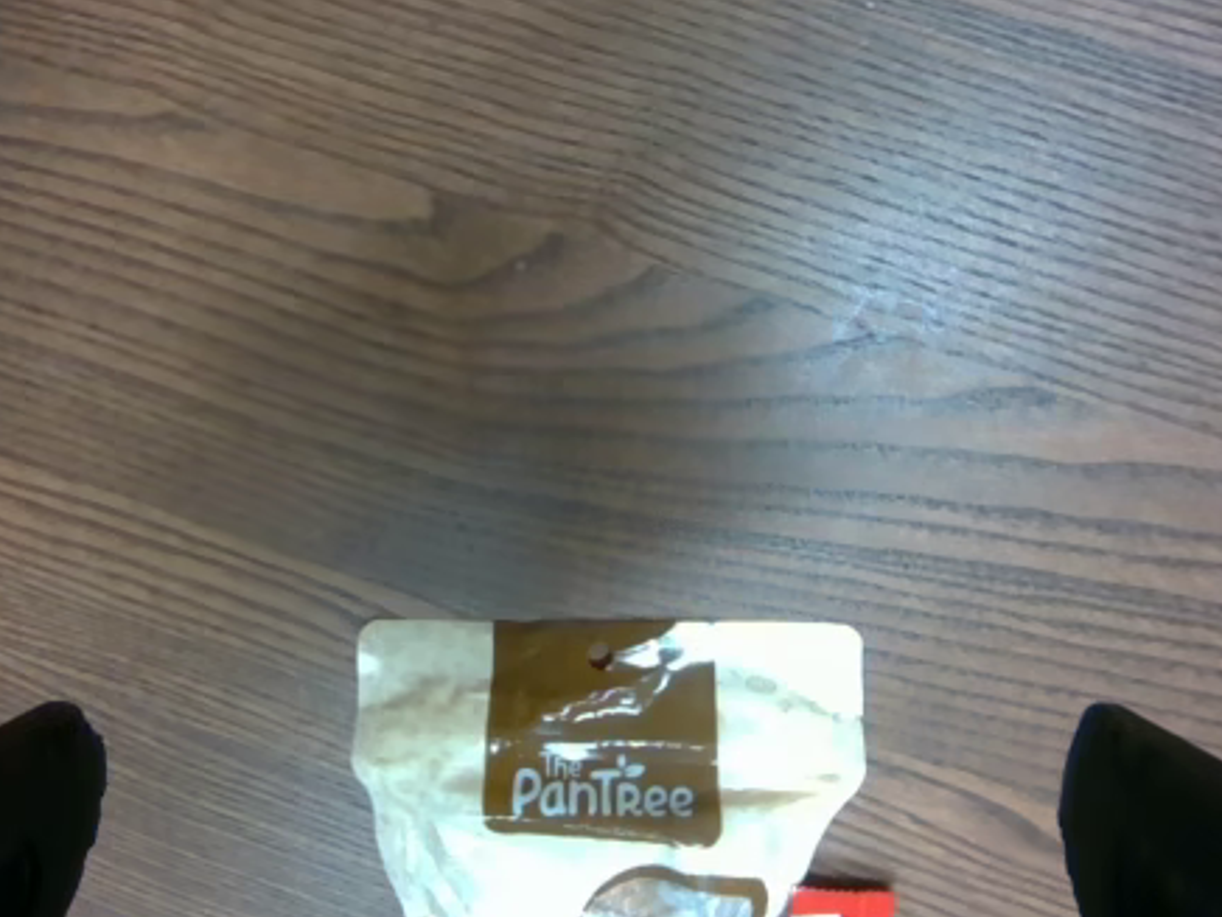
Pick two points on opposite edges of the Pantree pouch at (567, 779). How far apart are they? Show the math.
Actual size ≈ 15.3 cm
Edge pixels: (362, 779), (861, 779)
Size in the image = 861 − 362 = 499 px
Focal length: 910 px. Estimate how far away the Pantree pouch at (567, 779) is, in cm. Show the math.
Distance = focal length × actual size ÷ size in the image = 910 × 15.3 ÷ 499 = 27.9 cm
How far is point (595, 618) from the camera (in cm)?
28.6
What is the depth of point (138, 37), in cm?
26.9
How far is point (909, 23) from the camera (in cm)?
24.7
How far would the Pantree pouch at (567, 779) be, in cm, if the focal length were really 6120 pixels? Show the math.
Distance = focal length × actual size ÷ size in the image = 6120 × 15.3 ÷ 499 = 187.6 cm
